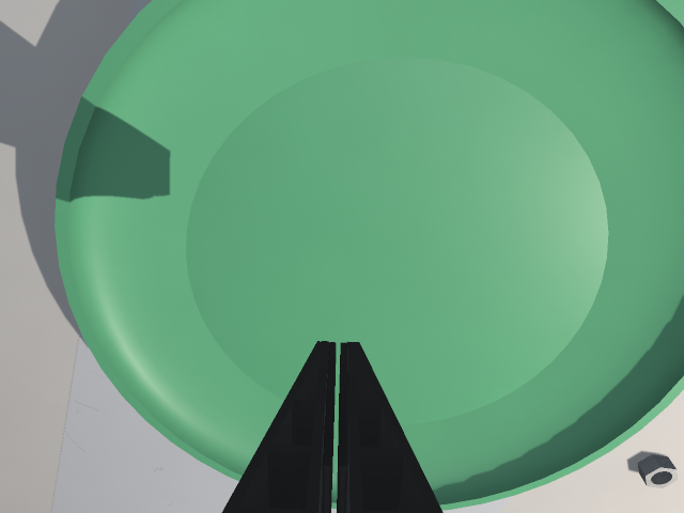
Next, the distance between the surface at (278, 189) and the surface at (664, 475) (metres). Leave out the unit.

0.210

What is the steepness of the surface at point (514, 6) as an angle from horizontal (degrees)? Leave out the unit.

22

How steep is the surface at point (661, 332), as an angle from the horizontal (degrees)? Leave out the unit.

29

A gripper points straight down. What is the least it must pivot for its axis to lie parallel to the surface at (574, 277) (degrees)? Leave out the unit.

90

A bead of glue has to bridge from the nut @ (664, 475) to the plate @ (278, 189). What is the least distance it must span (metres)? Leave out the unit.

0.044

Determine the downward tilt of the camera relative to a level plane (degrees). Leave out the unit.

61

